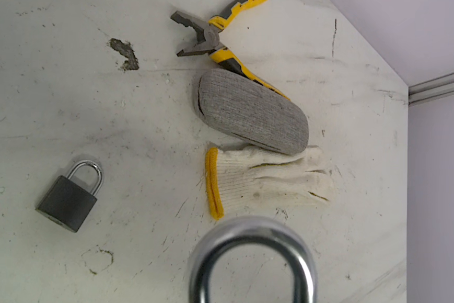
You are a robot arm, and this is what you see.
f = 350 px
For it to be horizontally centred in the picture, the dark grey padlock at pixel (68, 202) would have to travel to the right.
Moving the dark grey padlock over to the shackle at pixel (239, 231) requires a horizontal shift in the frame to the right.
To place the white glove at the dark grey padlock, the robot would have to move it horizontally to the left in the image.
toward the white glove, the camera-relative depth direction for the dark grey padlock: farther
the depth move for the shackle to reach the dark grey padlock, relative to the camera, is farther
